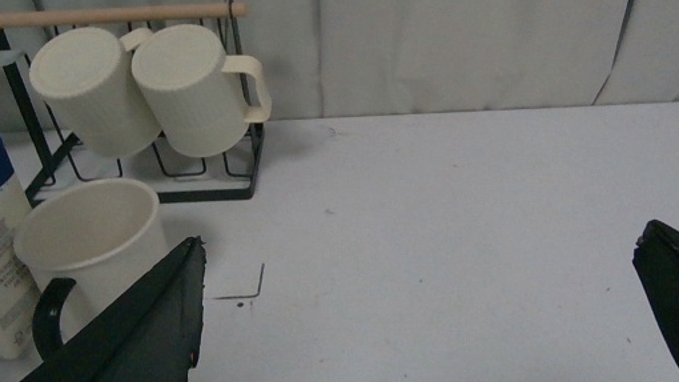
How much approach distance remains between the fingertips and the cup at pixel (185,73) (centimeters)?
31.2 cm

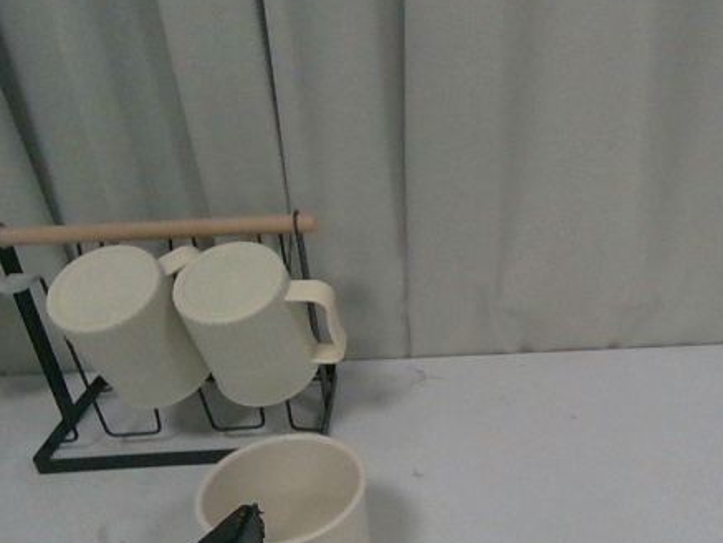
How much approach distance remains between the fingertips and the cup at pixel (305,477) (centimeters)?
25.1 cm

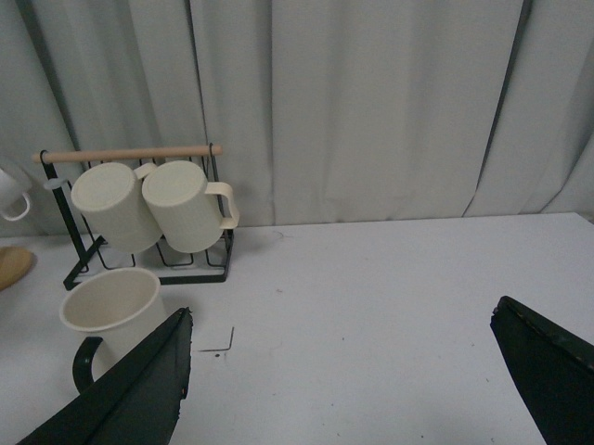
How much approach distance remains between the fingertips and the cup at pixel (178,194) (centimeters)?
31.4 cm

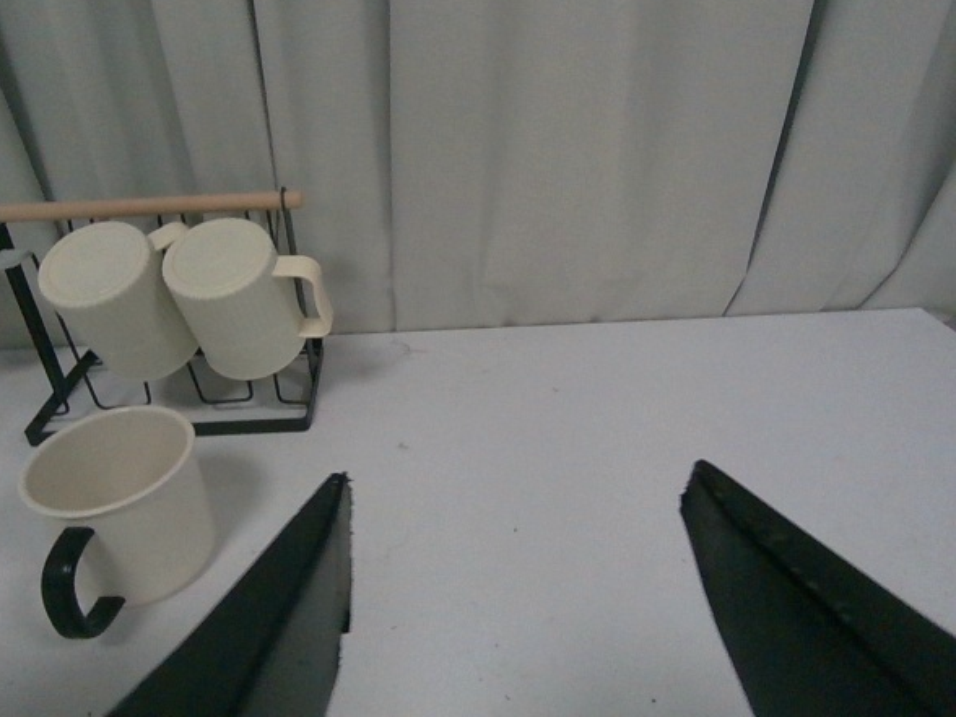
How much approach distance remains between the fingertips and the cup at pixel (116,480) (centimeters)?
23.9 cm

